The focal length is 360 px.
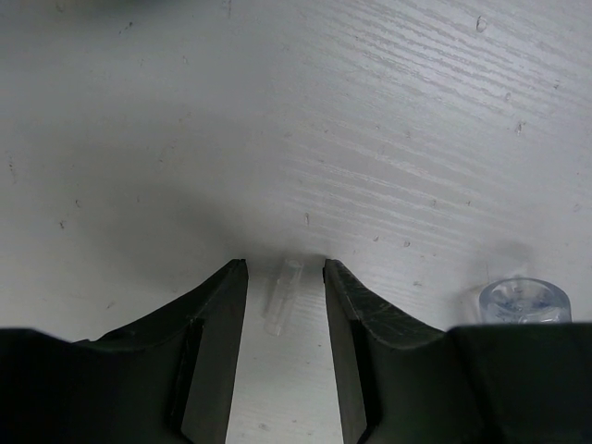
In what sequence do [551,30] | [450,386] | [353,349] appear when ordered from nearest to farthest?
[450,386] < [353,349] < [551,30]

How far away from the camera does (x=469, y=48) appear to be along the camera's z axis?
0.422 ft

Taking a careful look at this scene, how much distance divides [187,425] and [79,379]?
0.040 meters

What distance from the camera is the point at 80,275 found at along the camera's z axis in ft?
0.487

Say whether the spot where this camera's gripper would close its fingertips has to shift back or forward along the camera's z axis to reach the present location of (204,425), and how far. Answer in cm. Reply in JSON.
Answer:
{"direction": "back", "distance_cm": 6.3}

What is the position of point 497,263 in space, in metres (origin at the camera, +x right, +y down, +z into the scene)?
(0.086, 0.015, 0.155)

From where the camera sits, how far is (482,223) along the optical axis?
14.9 centimetres

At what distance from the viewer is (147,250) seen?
0.147 metres

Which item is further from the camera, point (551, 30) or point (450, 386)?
point (551, 30)

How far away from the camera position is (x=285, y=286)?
0.505 ft

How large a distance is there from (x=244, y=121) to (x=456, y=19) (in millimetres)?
83

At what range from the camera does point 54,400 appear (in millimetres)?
40

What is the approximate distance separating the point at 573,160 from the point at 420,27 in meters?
0.082

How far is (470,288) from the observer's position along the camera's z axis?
15.8 centimetres

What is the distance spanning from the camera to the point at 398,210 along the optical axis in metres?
0.146

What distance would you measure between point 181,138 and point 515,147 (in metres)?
0.128

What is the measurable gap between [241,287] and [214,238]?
0.079 ft

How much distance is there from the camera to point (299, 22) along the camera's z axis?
0.124 meters

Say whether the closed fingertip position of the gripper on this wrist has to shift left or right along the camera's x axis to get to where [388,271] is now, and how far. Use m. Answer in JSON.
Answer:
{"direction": "right", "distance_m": 0.044}

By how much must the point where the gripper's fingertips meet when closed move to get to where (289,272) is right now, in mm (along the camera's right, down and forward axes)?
(2, 3, 3)

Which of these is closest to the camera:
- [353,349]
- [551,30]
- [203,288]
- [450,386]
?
[450,386]

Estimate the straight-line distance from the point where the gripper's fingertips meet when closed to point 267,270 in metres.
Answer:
0.008

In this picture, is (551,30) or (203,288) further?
(551,30)

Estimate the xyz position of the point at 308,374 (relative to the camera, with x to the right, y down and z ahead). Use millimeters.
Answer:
(5, 69, 169)

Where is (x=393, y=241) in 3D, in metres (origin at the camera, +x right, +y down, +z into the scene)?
(0.039, 0.006, 0.150)

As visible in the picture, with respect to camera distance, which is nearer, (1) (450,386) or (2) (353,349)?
(1) (450,386)

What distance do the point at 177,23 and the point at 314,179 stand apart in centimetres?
7.2
